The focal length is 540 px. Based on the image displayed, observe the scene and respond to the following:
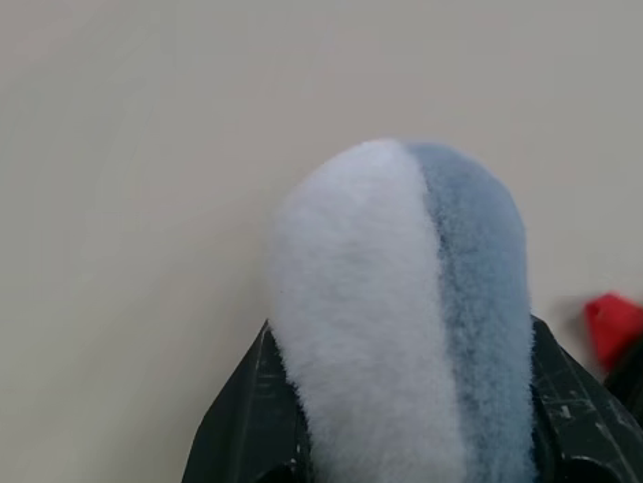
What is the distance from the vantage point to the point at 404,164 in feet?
0.250

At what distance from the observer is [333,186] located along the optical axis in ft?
0.255

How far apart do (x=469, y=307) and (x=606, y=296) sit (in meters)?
0.118

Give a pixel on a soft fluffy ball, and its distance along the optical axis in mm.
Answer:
(405,335), 64 mm

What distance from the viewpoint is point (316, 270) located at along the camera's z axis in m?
0.073

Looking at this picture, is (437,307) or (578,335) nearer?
(437,307)

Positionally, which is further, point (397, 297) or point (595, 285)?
point (595, 285)

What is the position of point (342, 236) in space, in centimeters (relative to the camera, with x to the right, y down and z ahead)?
(0.3, -0.1, 7.3)

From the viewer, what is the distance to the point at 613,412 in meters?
0.064

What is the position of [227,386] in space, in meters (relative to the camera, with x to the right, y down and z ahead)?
(-0.013, 0.020, 0.072)

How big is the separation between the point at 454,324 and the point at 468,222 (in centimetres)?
1.4

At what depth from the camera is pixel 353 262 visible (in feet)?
0.232

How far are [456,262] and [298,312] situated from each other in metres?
0.022

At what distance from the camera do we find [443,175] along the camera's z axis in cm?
7.4

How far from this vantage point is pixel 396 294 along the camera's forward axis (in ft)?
0.218

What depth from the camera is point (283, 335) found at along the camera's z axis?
7.4 cm

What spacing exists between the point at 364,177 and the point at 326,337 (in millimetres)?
23

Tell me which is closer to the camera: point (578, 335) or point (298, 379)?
point (298, 379)
